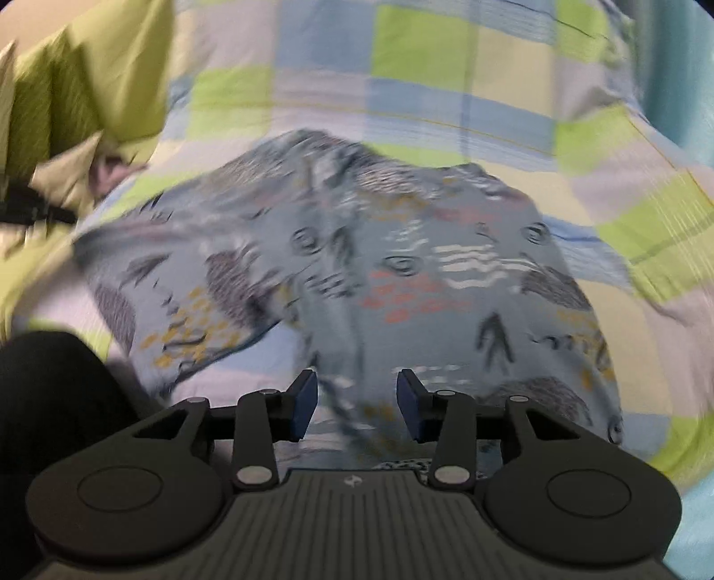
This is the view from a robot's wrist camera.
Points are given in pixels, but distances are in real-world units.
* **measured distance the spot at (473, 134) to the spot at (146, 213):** 51.3 cm
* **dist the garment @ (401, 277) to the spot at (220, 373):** 15.6 cm
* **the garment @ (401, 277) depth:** 26.2 cm
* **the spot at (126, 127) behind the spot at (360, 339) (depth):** 35.9 cm
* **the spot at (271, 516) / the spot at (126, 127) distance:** 89.2 cm
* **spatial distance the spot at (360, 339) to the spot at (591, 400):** 18.6 cm
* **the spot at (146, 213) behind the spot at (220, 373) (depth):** 11.1 cm
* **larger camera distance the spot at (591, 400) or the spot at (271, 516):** the spot at (591, 400)
